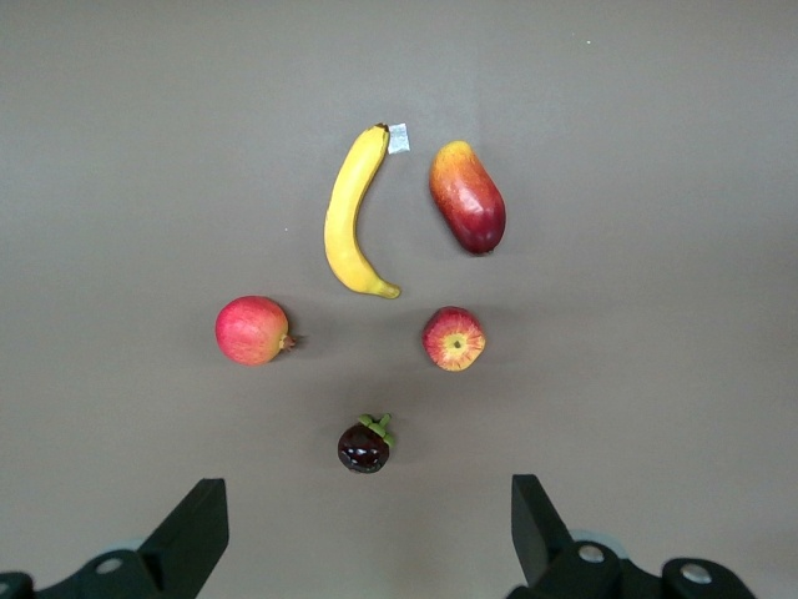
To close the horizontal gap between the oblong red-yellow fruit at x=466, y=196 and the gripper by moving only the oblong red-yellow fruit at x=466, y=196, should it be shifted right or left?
left

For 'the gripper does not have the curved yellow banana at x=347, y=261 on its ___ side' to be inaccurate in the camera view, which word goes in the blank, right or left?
left

